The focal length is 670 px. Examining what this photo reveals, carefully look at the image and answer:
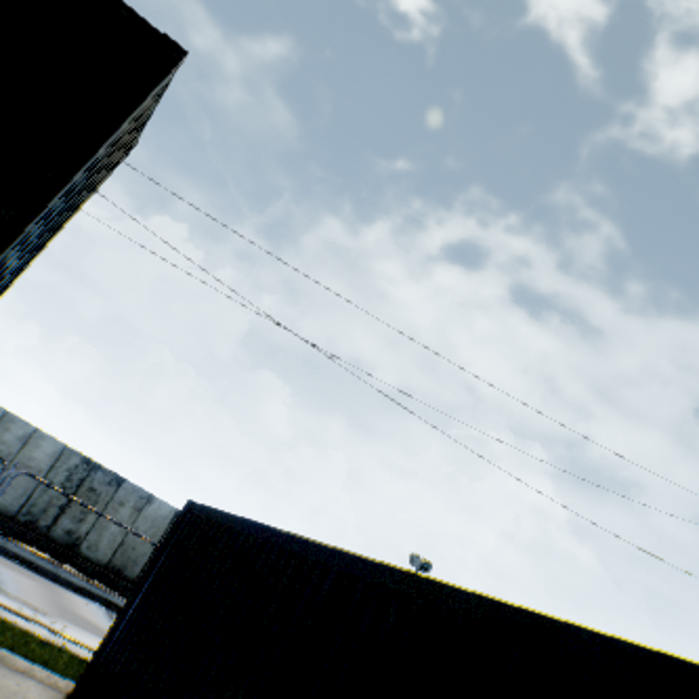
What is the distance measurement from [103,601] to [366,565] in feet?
65.4

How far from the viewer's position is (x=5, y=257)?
221 inches

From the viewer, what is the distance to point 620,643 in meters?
4.01

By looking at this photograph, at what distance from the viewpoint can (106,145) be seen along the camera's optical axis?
19.5 feet

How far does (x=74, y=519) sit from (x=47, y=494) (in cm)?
135

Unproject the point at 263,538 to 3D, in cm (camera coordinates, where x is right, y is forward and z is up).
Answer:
(-103, 881, -220)

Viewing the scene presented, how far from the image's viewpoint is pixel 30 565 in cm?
2295

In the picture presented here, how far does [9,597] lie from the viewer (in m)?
15.4

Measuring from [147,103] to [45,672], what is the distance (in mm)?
8981

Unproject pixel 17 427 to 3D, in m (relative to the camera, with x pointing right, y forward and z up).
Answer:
(-11.85, 25.72, -2.44)

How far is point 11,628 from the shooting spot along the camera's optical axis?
1262cm

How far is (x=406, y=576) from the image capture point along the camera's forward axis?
6.00 metres

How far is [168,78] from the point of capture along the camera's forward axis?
6.32 metres

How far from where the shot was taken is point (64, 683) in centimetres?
1131

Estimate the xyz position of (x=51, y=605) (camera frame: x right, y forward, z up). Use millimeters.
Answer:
(-7419, 18646, -6149)
